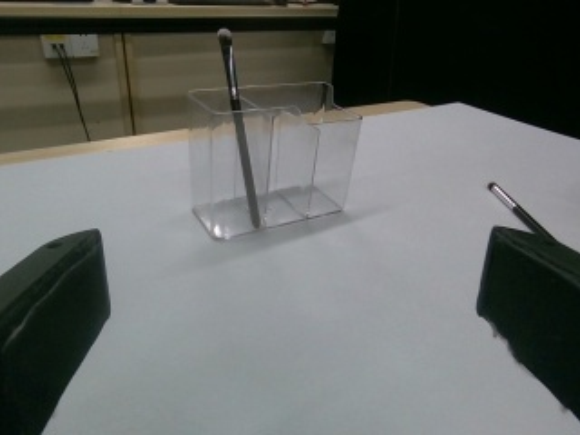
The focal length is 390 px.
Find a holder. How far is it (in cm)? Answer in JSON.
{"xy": [303, 131], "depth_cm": 28.5}
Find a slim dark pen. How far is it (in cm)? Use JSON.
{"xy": [506, 198], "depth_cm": 38.2}
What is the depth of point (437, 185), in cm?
40.5
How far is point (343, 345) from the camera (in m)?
0.22
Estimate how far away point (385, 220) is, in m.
0.34
